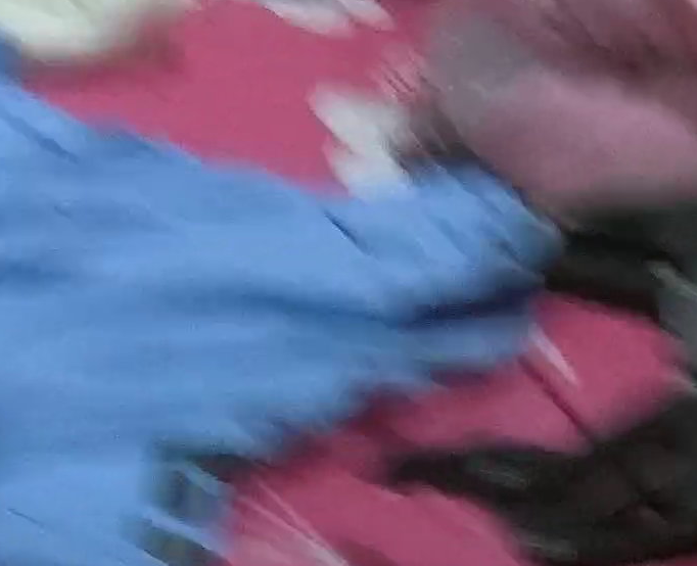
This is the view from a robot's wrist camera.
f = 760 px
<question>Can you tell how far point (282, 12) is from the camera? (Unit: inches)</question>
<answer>Approx. 27.7 in.</answer>
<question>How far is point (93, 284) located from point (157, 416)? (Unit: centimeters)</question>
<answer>Approx. 7.3 cm.</answer>
